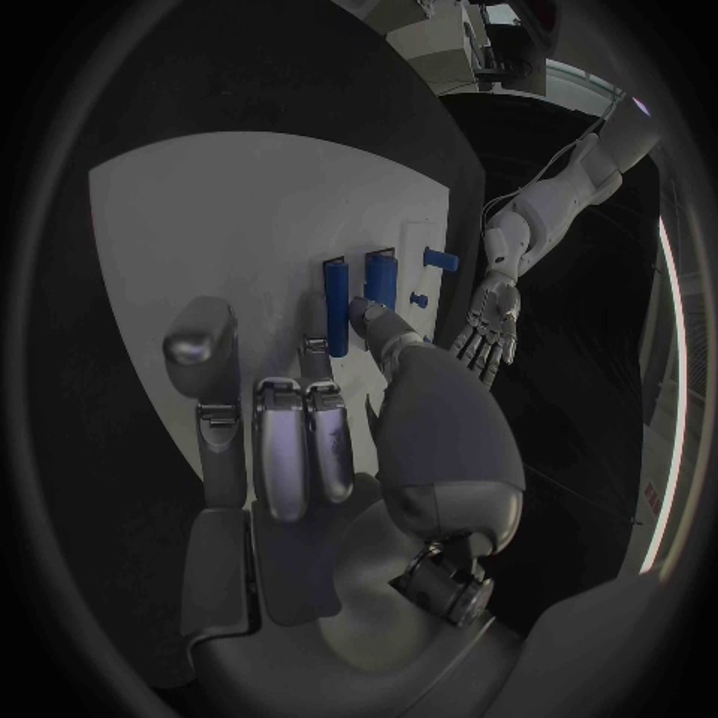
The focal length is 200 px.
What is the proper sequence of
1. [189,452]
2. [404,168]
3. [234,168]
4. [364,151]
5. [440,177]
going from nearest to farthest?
[234,168] → [189,452] → [364,151] → [404,168] → [440,177]

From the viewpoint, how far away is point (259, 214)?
103 millimetres

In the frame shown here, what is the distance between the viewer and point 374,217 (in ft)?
0.58

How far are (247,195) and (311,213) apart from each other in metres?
0.05

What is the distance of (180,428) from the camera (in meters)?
0.10

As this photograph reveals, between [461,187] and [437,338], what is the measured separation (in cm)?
28.2

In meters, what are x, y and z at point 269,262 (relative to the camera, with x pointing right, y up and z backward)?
(-0.054, 0.050, -0.118)

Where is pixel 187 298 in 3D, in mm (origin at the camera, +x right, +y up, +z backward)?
(-90, 26, -85)

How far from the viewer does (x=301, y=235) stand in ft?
0.42

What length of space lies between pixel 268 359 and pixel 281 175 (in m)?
0.10

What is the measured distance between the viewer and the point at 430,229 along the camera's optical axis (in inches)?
10.53

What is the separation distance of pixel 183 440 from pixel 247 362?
0.206 ft

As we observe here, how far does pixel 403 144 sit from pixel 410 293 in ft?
0.51

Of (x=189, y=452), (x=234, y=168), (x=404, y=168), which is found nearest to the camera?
(x=234, y=168)

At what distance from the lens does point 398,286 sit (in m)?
0.24

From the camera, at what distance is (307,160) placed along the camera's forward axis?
113 millimetres

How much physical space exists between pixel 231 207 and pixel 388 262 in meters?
0.12

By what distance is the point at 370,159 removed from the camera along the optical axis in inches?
6.00

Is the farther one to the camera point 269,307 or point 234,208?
point 269,307

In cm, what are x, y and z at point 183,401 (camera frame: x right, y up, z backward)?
(-10.3, -2.1, -9.5)

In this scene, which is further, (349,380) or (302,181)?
(349,380)

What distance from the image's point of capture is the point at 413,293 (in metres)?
0.27

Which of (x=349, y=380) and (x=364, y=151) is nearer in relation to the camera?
(x=364, y=151)
